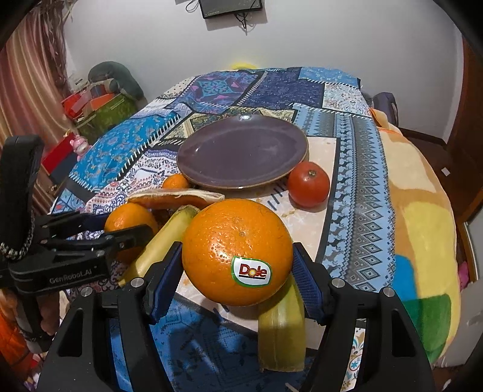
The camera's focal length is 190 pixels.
<question>Which is further into the scene, pixel [188, 211] or the cushion near [116, 76]?</question>
<answer>The cushion near [116, 76]</answer>
<question>Which is further into the scene, the orange near [130, 217] or pixel [366, 86]?</question>
<answer>Pixel [366, 86]</answer>
<question>Which is further into the scene, the red fruit near [307, 183] or pixel [161, 176]?</question>
<answer>Pixel [161, 176]</answer>
